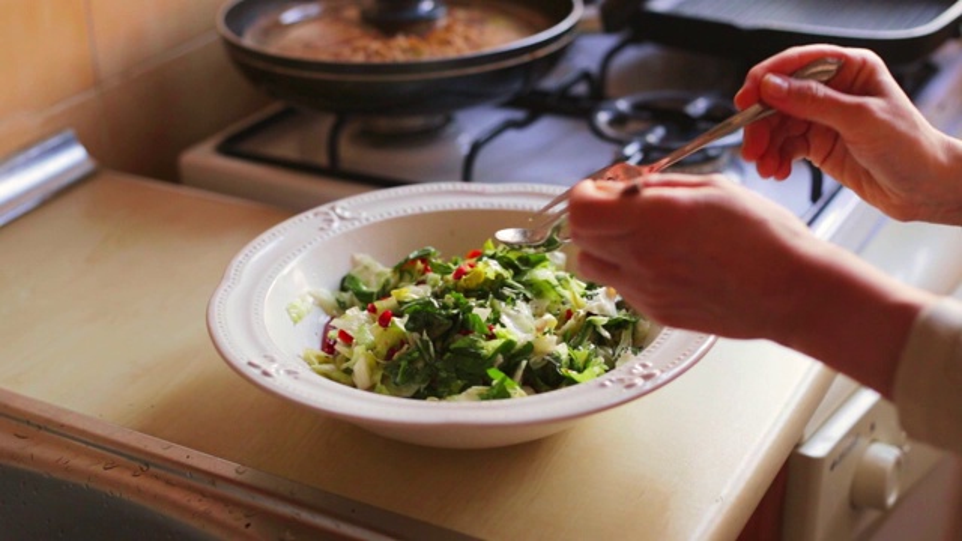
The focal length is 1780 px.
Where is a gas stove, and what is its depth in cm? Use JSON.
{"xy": [496, 132], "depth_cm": 116.3}
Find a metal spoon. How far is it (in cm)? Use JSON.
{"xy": [627, 170], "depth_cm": 90.2}
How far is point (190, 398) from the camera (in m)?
0.943
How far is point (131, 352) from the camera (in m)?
0.988
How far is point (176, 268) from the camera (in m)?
1.076
